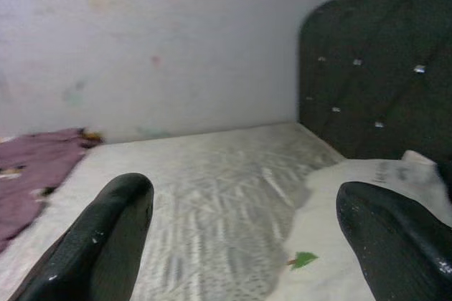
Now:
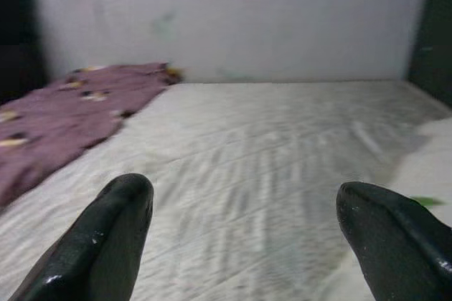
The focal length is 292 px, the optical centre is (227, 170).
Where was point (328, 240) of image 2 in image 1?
[252, 291]
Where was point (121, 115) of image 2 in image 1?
[43, 194]
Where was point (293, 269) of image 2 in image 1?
out of view
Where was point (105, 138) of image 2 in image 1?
[29, 223]
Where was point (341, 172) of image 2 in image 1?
[256, 222]
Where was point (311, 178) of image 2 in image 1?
[233, 233]
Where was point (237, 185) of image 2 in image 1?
[171, 253]
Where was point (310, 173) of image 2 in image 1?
[232, 228]
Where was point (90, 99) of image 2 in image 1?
[3, 177]
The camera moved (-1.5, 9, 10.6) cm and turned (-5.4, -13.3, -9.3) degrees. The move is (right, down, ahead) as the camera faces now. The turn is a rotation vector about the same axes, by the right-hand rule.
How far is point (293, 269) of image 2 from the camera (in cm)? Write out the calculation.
Match in image 1: out of view, so can't triangulate
Depth ≈ 42.2 cm
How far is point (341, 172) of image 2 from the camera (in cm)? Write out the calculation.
Match in image 1: (256, 222)
Lens distortion: small
With the camera's turn undone = (256, 222) rotated by (5.4, 13.3, 9.3) degrees = (319, 206)
Shift in y = 206 − 172 = 34 px
Pixels from centre = 206 − 170 = 36 px
Depth = (focal length × move down − pixels from centre × move ahead) ÷ shift = (292 × 9 − 36 × 10.6) ÷ 34 = (2628 − 381.6) ÷ 34 = 2246.4 ÷ 34 = 66.1 cm
